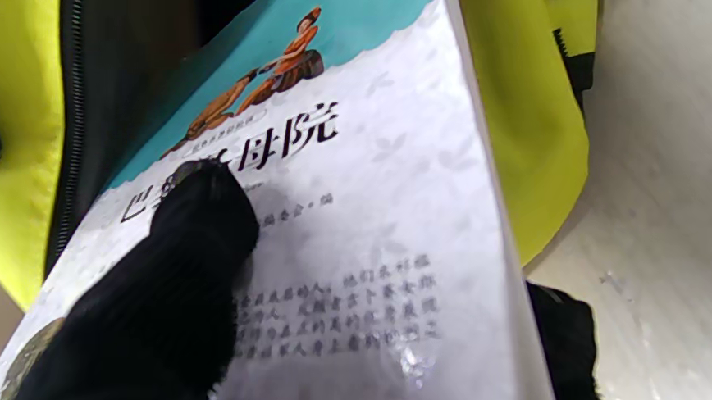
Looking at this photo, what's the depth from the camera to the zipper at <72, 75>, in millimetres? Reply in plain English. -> The zipper at <72, 75> sits 154 millimetres from the camera.
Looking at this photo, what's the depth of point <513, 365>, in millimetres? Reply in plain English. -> Point <513, 365> sits 66 millimetres from the camera.
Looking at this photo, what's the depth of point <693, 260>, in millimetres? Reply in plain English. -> Point <693, 260> sits 157 millimetres from the camera.
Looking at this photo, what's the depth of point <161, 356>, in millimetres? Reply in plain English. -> Point <161, 356> sits 63 millimetres from the camera.
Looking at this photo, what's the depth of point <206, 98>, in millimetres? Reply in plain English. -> Point <206, 98> sits 159 millimetres from the camera.
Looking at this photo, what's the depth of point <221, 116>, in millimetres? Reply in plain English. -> Point <221, 116> sits 146 millimetres from the camera.
